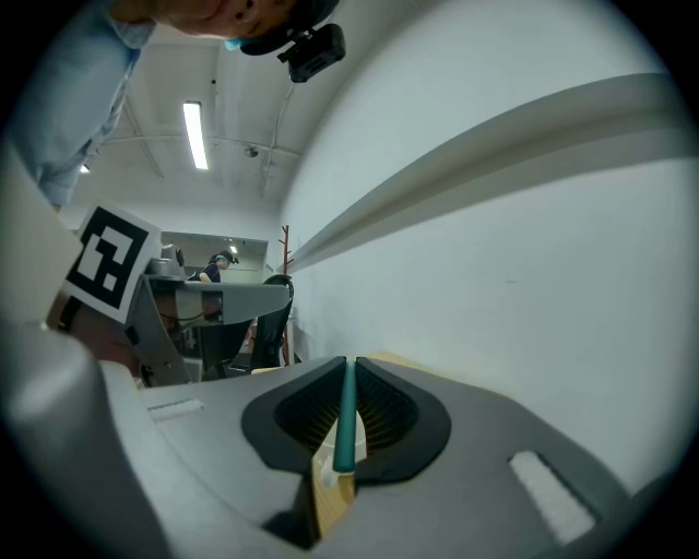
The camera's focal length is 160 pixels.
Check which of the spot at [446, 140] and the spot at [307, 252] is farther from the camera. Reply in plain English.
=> The spot at [307, 252], by depth.
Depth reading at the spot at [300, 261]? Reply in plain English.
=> Depth: 6.7 ft.
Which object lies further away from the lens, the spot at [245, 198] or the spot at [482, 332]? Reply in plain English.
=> My answer is the spot at [245, 198].
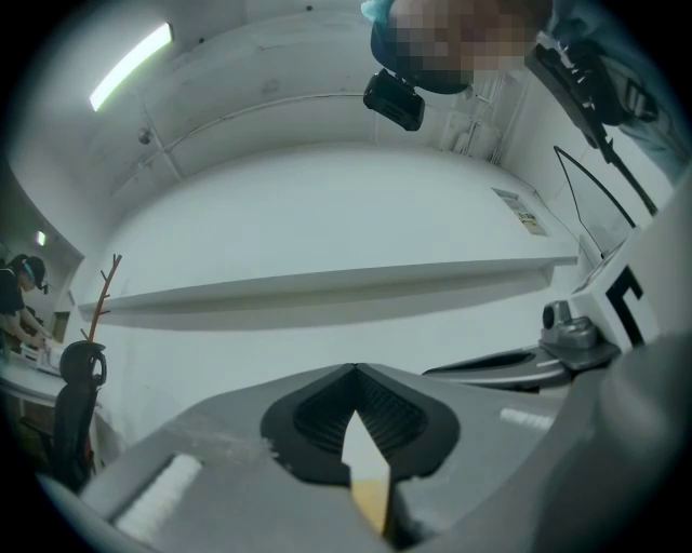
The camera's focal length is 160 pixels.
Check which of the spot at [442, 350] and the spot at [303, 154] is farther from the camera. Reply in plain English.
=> The spot at [303, 154], by depth.
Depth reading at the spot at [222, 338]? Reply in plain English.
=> Depth: 1.9 ft.
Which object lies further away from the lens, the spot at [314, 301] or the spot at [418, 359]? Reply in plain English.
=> My answer is the spot at [314, 301].
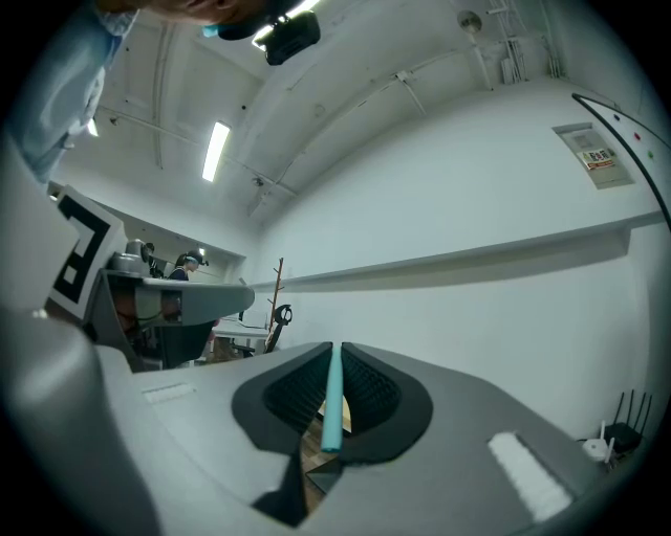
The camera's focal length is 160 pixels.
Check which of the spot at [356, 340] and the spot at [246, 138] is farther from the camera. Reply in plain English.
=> The spot at [246, 138], by depth.
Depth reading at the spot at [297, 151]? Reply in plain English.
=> Depth: 6.6 ft.
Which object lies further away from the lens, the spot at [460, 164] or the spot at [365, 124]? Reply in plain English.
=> My answer is the spot at [365, 124].
